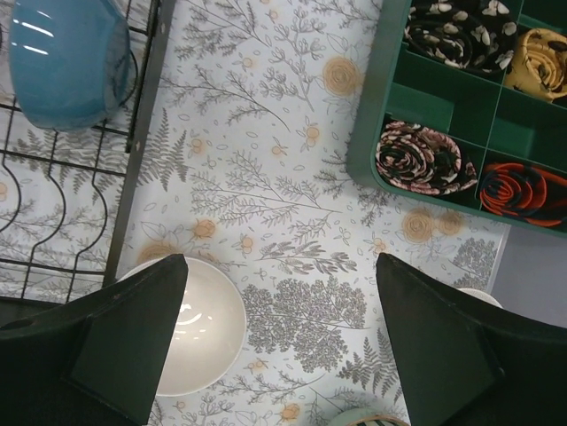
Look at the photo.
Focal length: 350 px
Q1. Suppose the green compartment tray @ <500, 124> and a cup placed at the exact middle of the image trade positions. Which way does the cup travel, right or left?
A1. right

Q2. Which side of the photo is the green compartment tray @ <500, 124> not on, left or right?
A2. left

